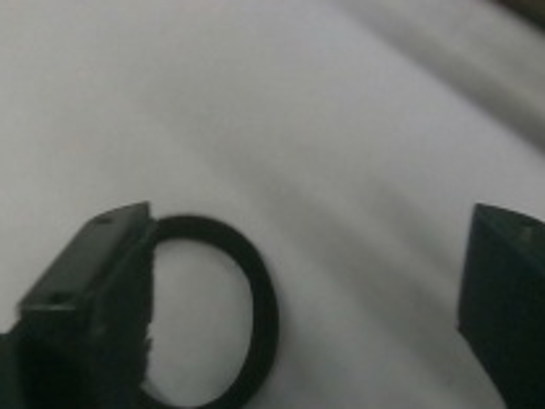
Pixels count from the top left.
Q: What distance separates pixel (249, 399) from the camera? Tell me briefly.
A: Estimated at 12.7 cm.
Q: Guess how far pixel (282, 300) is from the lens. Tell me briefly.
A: I'd say 13.9 cm.
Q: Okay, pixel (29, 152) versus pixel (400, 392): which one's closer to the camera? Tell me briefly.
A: Pixel (400, 392).
